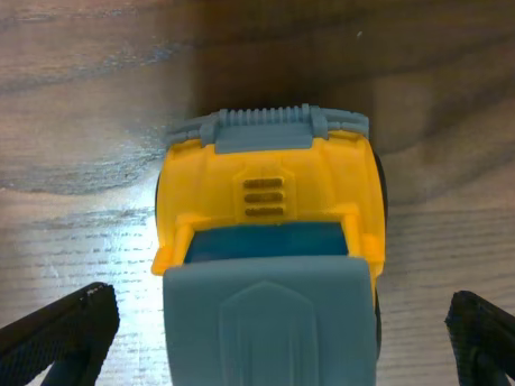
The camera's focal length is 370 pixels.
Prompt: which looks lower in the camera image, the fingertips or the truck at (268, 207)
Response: the fingertips

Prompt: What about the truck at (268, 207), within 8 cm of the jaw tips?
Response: yes

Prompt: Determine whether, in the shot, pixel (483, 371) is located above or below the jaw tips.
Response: below

